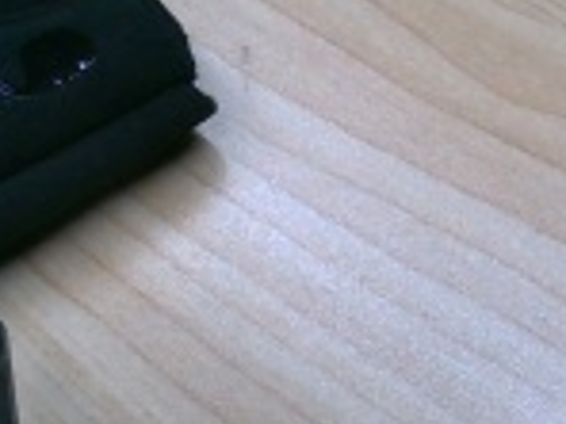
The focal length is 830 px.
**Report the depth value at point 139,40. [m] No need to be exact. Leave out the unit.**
0.12

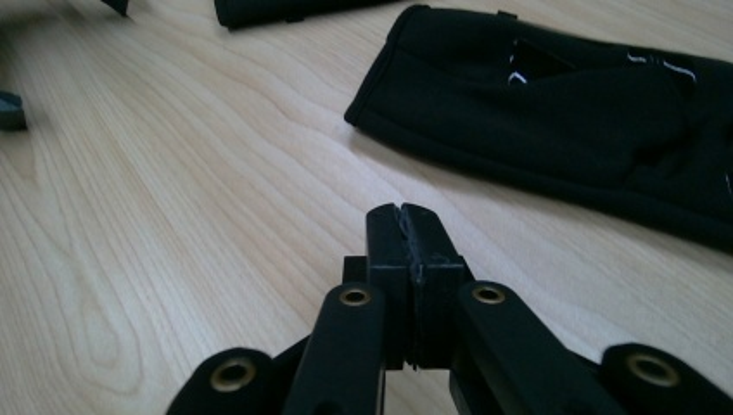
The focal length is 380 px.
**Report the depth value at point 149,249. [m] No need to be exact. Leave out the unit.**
0.15

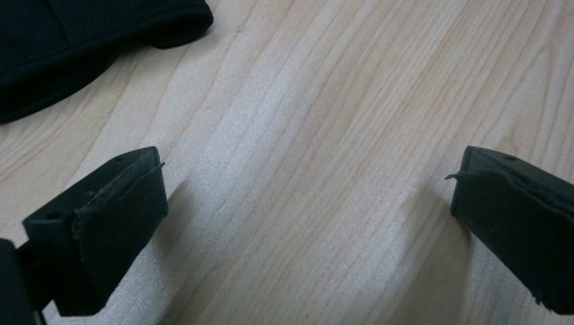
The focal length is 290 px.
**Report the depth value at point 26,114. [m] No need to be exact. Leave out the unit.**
0.11

